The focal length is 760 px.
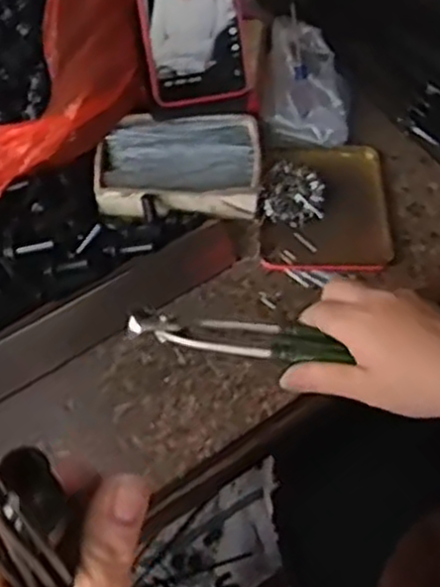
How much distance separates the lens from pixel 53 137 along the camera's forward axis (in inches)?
21.18

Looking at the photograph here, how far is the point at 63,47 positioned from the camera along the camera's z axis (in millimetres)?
533

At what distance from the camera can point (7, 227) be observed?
574mm

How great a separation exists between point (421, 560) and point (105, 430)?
297 millimetres

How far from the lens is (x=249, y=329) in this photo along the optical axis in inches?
19.87

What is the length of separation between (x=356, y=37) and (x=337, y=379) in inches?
14.75

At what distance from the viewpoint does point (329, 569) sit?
998 millimetres

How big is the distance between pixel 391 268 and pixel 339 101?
0.151 m

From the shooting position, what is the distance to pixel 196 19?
56.6 cm

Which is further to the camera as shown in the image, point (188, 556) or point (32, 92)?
point (188, 556)

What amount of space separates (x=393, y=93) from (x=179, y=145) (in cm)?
19.9

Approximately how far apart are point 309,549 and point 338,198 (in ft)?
1.857

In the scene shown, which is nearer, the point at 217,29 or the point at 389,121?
the point at 217,29

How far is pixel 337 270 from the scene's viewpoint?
57.9 centimetres

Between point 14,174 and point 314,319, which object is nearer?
point 314,319

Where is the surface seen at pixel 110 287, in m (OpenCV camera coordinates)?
(-0.080, -0.005, 0.553)

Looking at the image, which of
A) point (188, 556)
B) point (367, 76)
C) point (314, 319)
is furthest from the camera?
point (188, 556)

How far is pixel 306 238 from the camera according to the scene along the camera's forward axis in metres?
0.601

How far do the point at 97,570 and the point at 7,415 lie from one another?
28.2 centimetres

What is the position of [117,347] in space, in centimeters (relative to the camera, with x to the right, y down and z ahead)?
(-7.3, 3.8, 54.9)

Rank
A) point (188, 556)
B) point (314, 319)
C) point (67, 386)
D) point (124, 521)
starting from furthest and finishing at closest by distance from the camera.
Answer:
point (188, 556) → point (67, 386) → point (314, 319) → point (124, 521)

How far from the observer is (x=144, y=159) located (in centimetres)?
61.1

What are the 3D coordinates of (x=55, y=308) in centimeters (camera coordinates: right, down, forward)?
(-11.6, 1.0, 54.2)
